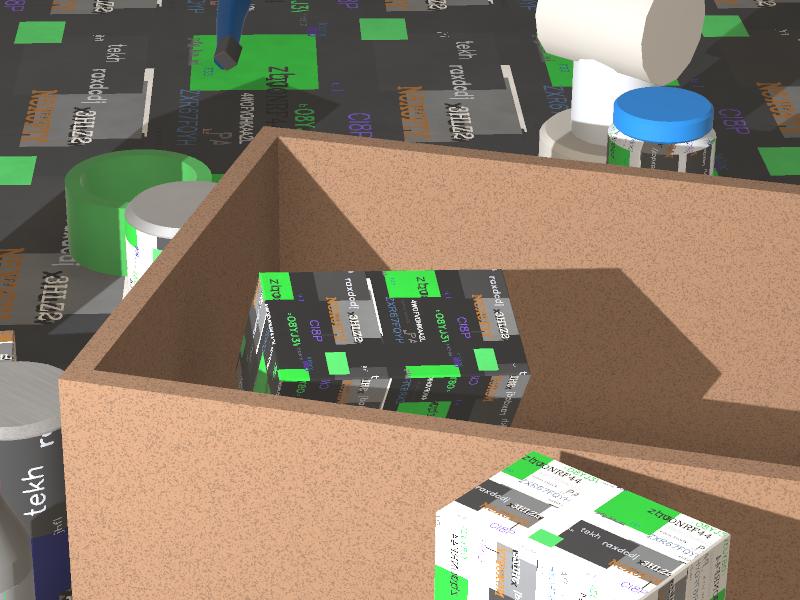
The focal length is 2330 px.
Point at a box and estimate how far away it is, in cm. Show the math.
Pixel: (388, 342)
Endpoints: (249, 313), (523, 350)
Span in pixels = sqrt((523 - 249)^2 + (350 - 313)^2) = 276 px
Actual span ≈ 13.5 cm
Depth = focal length * actual span / span in pixels = 2330 * 13.5 / 276 = 114.0 cm
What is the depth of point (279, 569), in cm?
104.1
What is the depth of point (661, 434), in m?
1.29
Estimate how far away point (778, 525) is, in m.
0.97
